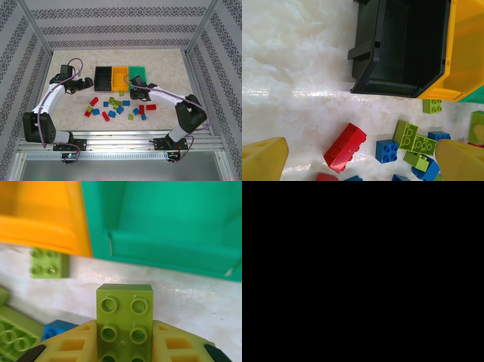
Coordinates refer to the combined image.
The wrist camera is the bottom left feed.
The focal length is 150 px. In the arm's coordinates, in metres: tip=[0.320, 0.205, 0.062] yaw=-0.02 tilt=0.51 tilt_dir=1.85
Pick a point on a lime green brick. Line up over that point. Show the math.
Lime green brick: pixel (125, 321)
Spot straight below the gripper: (122, 329)
Error right in the image ≈ 0.004 m
Error up in the image ≈ 0.009 m
Image right, in the arm's axes = (cos(yaw), sin(yaw)) = (cos(-0.02), sin(-0.02)) = (1.000, -0.020)
Image up, in the arm's axes = (-sin(yaw), cos(yaw)) = (0.020, 1.000)
Move = error right × image right + error up × image up = 0.004 × (1.000, -0.020) + 0.009 × (0.020, 1.000) = (0.004, 0.009) m
Target = tip + move = (0.320, 0.205) + (0.004, 0.009) = (0.324, 0.214) m
Distance to move = √(0.004² + 0.009²) = 0.010 m
Lined up already (within 0.02 m)? 0.010 < 0.02, so yes
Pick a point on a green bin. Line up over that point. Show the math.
Green bin: pixel (162, 230)
Spot straight below the gripper: (122, 329)
Error right in the image ≈ 0.032 m
Error up in the image ≈ 0.079 m
Image right, in the arm's axes = (cos(yaw), sin(yaw)) = (cos(-0.02), sin(-0.02)) = (1.000, -0.020)
Image up, in the arm's axes = (-sin(yaw), cos(yaw)) = (0.020, 1.000)
Move = error right × image right + error up × image up = 0.032 × (1.000, -0.020) + 0.079 × (0.020, 1.000) = (0.034, 0.078) m
Target = tip + move = (0.320, 0.205) + (0.034, 0.078) = (0.354, 0.283) m
Distance to move = √(0.034² + 0.078²) = 0.085 m
Lined up already (within 0.02 m)? 0.085 ≥ 0.02, so no
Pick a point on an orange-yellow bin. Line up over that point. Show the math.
Orange-yellow bin: pixel (34, 215)
Spot straight below the gripper: (122, 329)
Error right in the image ≈ -0.105 m
Error up in the image ≈ 0.102 m
Image right, in the arm's axes = (cos(yaw), sin(yaw)) = (cos(-0.02), sin(-0.02)) = (1.000, -0.020)
Image up, in the arm's axes = (-sin(yaw), cos(yaw)) = (0.020, 1.000)
Move = error right × image right + error up × image up = -0.105 × (1.000, -0.020) + 0.102 × (0.020, 1.000) = (-0.103, 0.104) m
Target = tip + move = (0.320, 0.205) + (-0.103, 0.104) = (0.217, 0.309) m
Distance to move = √((-0.103)² + 0.104²) = 0.146 m
Lined up already (within 0.02 m)? 0.146 ≥ 0.02, so no
